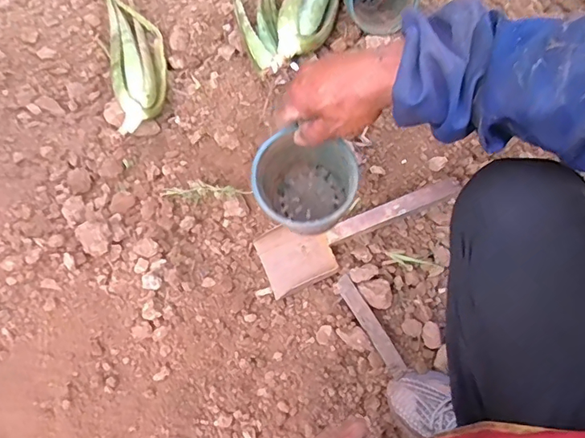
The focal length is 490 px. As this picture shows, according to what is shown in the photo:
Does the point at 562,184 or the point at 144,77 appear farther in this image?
the point at 144,77

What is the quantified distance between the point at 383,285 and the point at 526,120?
0.35 metres

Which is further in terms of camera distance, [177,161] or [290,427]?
[177,161]

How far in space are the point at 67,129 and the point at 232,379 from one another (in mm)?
470

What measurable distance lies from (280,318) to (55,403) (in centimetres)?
31.7

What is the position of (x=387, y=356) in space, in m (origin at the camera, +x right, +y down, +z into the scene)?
(0.129, 0.185, 0.640)

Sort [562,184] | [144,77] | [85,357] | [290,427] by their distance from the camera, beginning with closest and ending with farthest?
[562,184] < [290,427] < [85,357] < [144,77]

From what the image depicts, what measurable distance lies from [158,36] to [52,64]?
17.9 centimetres

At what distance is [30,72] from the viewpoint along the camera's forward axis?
834mm

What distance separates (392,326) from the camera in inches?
26.03

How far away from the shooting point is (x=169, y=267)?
70.9 centimetres

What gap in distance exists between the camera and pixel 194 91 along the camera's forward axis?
2.537 feet

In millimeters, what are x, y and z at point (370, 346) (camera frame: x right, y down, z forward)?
(106, 170, 641)

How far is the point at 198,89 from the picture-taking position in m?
0.77

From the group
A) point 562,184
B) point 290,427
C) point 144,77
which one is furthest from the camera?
point 144,77

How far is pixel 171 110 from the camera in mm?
796

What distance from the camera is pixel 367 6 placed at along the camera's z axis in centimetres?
71.1

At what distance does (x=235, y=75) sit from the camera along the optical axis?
0.74 metres

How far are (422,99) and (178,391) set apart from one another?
1.676 feet

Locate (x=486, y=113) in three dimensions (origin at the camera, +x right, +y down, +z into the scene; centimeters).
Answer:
(15.1, -8.2, 36.7)

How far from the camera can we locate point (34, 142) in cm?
79.5

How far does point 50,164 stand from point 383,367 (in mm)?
572

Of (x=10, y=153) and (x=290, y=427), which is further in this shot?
(x=10, y=153)
